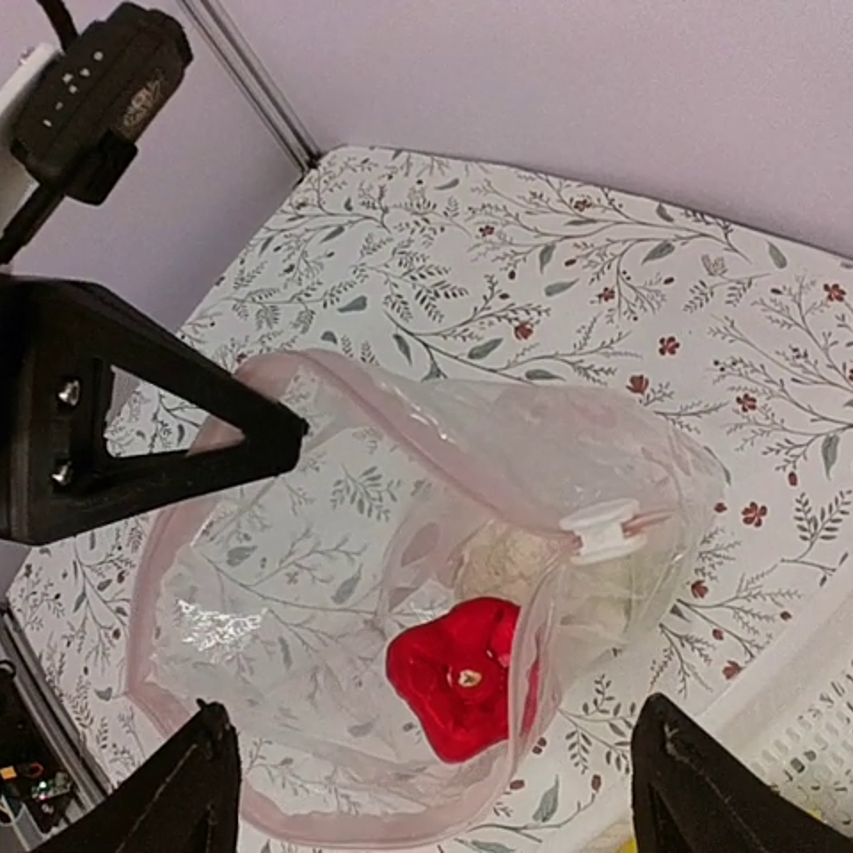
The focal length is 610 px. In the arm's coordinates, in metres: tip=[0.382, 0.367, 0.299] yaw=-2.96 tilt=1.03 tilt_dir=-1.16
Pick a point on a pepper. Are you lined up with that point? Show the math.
Pepper: at (448, 665)
Spot straight below the gripper: (605, 735)
Gap right in the picture: about -0.049 m
Gap up in the picture: about 0.034 m
Picture right, in the arm's axes = (cos(yaw), sin(yaw)) = (cos(-2.96), sin(-2.96)) = (-0.984, -0.181)
Picture up, in the arm's axes = (-sin(yaw), cos(yaw)) = (0.181, -0.984)
Move = gap right * picture right + gap up * picture up = -0.049 * (-0.984, -0.181) + 0.034 * (0.181, -0.984) = (0.054, -0.025) m
New position = tip + move = (0.382, 0.367) + (0.054, -0.025) = (0.436, 0.342) m
Distance to move = sqrt(0.054^2 + (-0.025)^2) = 0.060 m
Lined up (within 0.02 m)? 0.060 >= 0.02, so no
